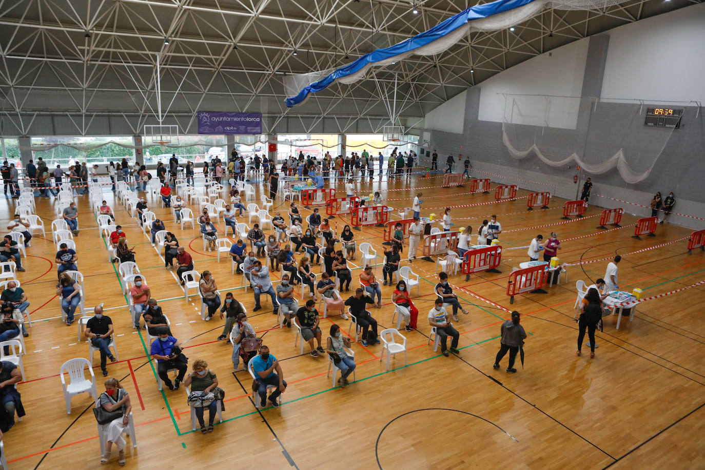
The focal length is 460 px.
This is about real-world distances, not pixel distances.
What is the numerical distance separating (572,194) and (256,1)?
19.1 meters

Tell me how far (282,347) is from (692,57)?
21056mm

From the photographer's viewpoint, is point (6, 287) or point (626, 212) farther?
point (626, 212)

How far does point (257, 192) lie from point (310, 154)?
459 inches

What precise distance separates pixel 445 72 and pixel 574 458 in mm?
29041

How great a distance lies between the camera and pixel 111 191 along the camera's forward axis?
25.0 metres

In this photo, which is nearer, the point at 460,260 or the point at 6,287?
the point at 6,287

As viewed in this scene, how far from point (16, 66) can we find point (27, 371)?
2075cm

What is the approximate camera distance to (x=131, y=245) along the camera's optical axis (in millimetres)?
15539

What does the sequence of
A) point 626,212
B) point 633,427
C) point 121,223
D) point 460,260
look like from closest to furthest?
point 633,427 → point 460,260 → point 121,223 → point 626,212

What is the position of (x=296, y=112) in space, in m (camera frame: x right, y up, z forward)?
(-3.84, 8.44, 31.84)

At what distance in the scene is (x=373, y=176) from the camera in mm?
31547

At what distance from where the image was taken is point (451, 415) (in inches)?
301

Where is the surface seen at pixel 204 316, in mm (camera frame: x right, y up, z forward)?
(-3359, -1864, 10508)

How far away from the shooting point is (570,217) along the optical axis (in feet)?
72.1

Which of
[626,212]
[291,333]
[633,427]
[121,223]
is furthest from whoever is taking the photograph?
[626,212]

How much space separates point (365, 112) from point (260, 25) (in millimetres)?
13255

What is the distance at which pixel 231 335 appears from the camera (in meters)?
8.64

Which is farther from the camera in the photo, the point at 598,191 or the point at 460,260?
the point at 598,191

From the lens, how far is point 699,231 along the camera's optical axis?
17.0 meters

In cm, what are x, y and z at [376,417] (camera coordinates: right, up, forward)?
(40, -298, 754)

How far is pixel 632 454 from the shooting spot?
22.9 ft

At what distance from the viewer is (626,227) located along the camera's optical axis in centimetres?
2036
